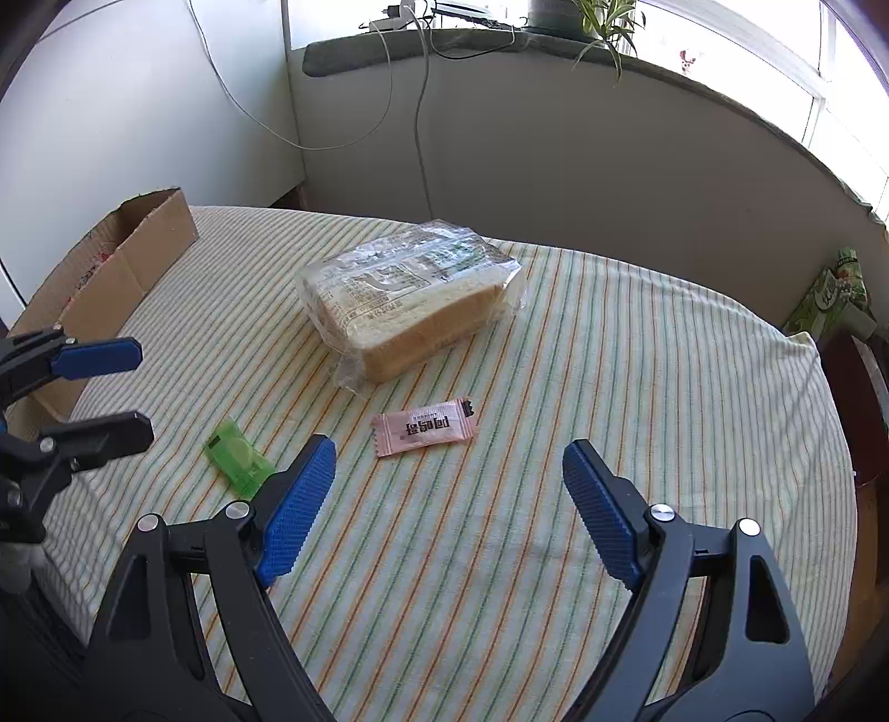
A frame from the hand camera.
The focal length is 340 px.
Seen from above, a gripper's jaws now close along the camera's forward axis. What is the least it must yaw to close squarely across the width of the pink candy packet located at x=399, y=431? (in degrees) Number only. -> 12
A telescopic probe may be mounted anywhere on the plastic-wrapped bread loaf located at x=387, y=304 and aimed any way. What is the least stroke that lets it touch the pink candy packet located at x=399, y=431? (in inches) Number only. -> 0.6
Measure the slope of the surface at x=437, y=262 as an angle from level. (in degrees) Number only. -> 10
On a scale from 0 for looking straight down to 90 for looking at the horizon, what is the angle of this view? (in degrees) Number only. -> 36
